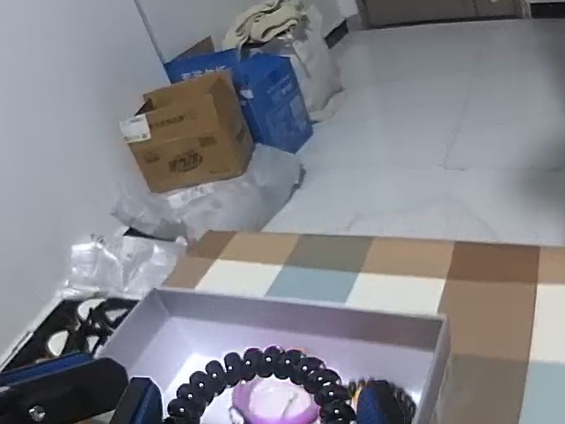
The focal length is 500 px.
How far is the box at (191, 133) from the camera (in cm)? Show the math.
Actual size: about 28.6 cm
Edges: (132, 153), (243, 117)
Apparent size = sqrt((243 - 132)^2 + (153 - 117)^2) = 117 px
Distance = focal length * actual size / apparent size = 500 * 28.6 / 117 = 122.2 cm
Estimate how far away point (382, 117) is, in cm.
150.1
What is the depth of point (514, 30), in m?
1.83
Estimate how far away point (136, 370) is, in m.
0.29
